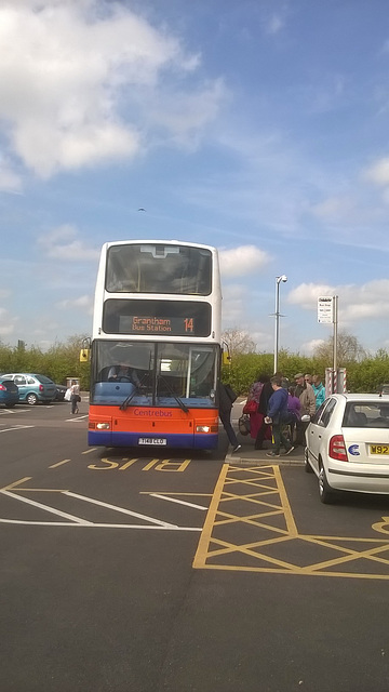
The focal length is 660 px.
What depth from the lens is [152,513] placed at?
816 cm

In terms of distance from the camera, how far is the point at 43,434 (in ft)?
61.7

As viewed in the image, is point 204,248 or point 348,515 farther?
point 204,248

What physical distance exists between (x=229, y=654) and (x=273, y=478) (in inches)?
292

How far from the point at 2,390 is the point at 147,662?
27.9 metres

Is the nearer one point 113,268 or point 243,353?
point 113,268

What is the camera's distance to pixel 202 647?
13.4 ft

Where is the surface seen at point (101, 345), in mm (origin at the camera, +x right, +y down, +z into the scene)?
(-1838, -11, 12906)

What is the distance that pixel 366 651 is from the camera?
13.4 ft

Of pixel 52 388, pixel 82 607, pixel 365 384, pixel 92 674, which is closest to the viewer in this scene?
pixel 92 674

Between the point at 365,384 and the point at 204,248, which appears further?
the point at 365,384

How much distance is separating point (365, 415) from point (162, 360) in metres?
5.09

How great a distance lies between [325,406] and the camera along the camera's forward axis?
10445 millimetres

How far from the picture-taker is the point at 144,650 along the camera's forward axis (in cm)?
404

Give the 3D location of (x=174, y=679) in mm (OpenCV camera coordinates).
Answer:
(-112, 1865, 3672)

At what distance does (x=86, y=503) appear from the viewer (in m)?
8.71

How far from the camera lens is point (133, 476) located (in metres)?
11.2

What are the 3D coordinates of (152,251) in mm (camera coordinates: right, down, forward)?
(-845, -1922, 13336)

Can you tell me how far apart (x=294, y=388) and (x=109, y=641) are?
14.4 m

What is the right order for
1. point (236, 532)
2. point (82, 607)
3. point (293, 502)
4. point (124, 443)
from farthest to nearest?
point (124, 443), point (293, 502), point (236, 532), point (82, 607)

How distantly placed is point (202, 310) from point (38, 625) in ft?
29.7

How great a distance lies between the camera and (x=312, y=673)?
149 inches

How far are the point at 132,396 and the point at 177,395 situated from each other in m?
0.89
